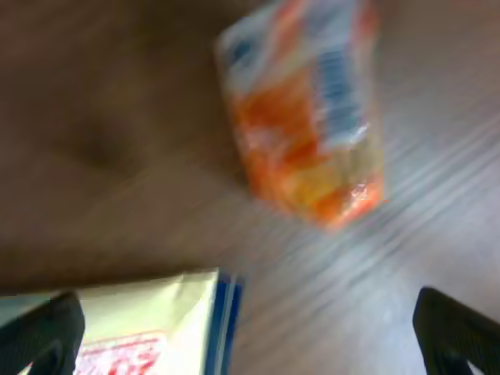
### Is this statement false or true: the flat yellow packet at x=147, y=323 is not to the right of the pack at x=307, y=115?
True

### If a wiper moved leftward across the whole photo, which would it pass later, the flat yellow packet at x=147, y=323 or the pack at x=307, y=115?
The flat yellow packet

